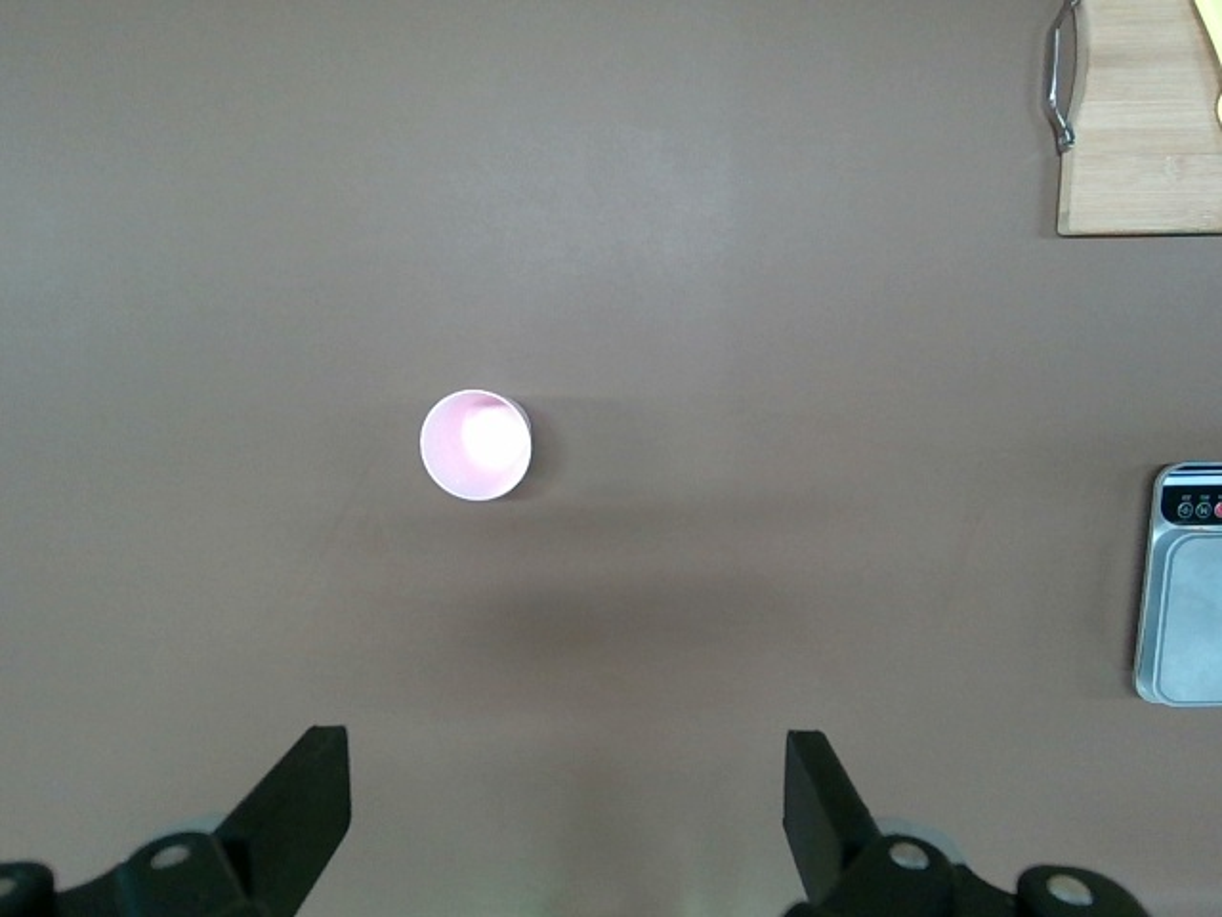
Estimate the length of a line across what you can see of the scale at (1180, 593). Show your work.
Physical size ≈ 19.6 cm
Edge pixels: (1179, 465), (1179, 705)
Size in pixels = 705 - 465 = 240 px
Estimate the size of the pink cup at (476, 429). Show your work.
Physical size ≈ 8.4 cm
Edge pixels: (476, 390), (476, 499)
Size in pixels = 499 - 390 = 109 px
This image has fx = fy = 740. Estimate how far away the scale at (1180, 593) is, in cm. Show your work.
Distance from the camera = focal length × physical size / size in pixels = 740 × 19.6 / 240 = 60.4 cm
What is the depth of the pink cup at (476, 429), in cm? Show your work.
Distance from the camera = focal length × physical size / size in pixels = 740 × 8.4 / 109 = 57.0 cm
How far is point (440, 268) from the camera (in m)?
0.567
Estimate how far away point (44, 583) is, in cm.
61.1
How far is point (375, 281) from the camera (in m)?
0.569
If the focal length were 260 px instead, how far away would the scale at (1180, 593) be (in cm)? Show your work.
Distance from the camera = focal length × physical size / size in pixels = 260 × 19.6 / 240 = 21.2 cm
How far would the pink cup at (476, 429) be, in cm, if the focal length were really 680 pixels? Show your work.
Distance from the camera = focal length × physical size / size in pixels = 680 × 8.4 / 109 = 52.4 cm
